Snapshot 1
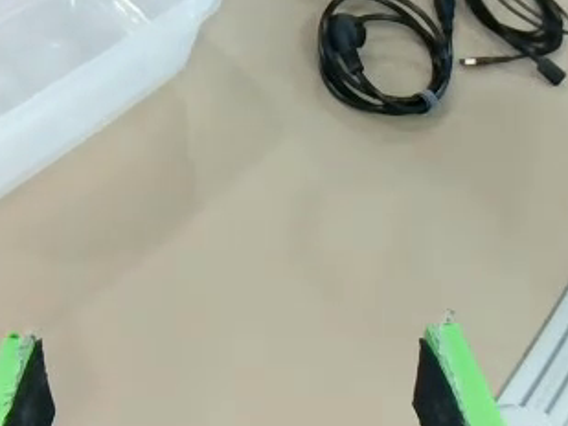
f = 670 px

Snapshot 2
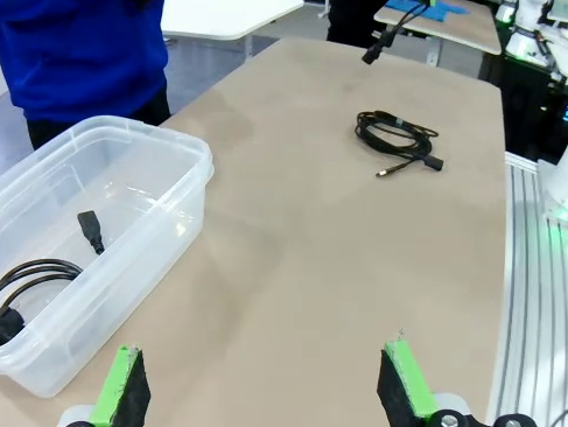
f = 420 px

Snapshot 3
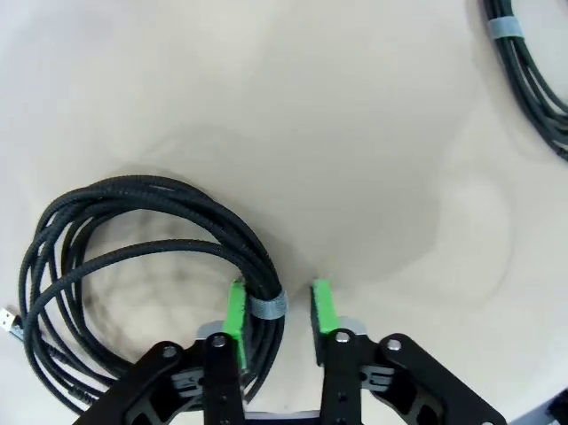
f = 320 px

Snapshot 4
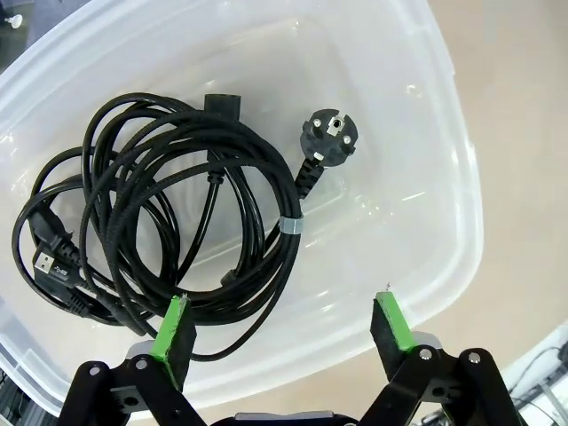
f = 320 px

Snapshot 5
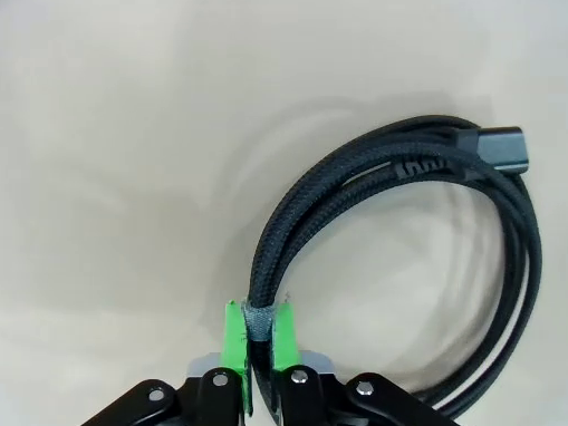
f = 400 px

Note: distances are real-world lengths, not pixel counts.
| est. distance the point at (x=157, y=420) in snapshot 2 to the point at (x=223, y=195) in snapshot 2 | 0.324 meters |
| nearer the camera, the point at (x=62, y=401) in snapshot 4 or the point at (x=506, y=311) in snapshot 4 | The point at (x=62, y=401) in snapshot 4 |
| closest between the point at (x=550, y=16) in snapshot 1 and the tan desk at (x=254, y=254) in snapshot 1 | The tan desk at (x=254, y=254) in snapshot 1 |
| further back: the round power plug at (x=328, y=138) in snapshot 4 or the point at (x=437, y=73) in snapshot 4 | The round power plug at (x=328, y=138) in snapshot 4 |
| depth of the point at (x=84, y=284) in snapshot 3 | 0.147 meters |
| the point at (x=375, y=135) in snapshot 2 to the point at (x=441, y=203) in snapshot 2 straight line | 0.190 meters |
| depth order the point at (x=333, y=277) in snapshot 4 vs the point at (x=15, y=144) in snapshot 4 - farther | The point at (x=333, y=277) in snapshot 4 |
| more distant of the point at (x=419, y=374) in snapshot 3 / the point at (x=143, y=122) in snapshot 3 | The point at (x=143, y=122) in snapshot 3 |
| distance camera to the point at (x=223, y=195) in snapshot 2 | 0.582 meters |
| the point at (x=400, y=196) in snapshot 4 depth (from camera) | 0.262 meters |
